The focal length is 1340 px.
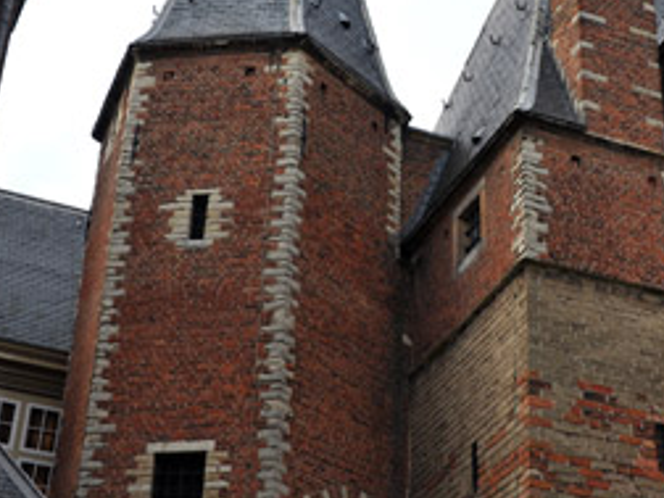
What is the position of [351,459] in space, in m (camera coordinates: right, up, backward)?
(0.30, -3.03, -19.59)

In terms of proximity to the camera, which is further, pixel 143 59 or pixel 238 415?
pixel 143 59

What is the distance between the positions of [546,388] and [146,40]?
9.49 metres

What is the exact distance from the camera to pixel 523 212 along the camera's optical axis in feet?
60.5

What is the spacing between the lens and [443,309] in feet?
66.9

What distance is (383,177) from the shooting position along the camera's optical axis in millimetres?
22496

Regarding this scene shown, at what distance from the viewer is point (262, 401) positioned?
19094 mm

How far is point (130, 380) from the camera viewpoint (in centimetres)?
1990

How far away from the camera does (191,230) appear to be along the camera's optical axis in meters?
20.9

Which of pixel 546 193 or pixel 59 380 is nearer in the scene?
pixel 546 193

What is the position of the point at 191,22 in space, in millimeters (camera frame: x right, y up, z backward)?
(-2350, 3817, -22943)

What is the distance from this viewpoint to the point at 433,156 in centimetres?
2364

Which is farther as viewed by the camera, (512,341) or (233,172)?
(233,172)

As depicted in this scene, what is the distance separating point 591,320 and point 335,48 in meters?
7.51

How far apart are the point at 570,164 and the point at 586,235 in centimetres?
116

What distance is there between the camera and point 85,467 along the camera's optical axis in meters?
19.3

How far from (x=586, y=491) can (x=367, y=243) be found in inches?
253

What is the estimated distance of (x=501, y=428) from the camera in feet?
57.6

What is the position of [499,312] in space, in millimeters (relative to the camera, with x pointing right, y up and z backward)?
(2295, -873, -18392)

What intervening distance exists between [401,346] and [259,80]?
484 centimetres

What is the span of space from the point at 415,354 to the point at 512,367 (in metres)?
3.69
